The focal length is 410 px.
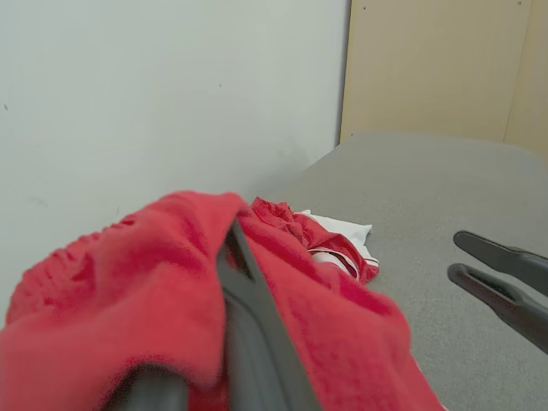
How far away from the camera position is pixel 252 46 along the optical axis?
1022mm

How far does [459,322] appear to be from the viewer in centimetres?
55.6

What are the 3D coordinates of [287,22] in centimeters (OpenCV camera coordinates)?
(4.0, -51.9, 115.2)

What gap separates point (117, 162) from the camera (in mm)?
723

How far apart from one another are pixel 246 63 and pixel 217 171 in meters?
0.284

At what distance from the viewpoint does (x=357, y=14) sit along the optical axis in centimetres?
150.6

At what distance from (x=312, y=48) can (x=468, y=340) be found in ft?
3.400

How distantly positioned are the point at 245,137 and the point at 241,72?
0.170 m

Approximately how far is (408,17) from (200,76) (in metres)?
0.924

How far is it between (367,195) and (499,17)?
2.847 ft

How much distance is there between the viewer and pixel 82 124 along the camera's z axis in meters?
0.639

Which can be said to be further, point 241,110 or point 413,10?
point 413,10

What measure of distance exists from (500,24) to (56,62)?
4.330 feet

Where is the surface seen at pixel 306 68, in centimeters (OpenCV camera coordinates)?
(10.4, -43.6, 131.7)

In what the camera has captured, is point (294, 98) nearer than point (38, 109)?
No

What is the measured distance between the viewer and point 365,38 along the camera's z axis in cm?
153.1

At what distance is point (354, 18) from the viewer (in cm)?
151.4

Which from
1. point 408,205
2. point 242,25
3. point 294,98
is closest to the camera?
point 408,205

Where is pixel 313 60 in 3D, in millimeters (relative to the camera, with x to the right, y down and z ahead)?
(127, -473, 1348)

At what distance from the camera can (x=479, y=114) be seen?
1.496 meters

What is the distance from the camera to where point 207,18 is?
0.855 m

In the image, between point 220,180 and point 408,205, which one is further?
point 220,180

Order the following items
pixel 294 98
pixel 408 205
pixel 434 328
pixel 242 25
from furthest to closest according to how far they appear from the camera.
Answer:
pixel 294 98 → pixel 242 25 → pixel 408 205 → pixel 434 328
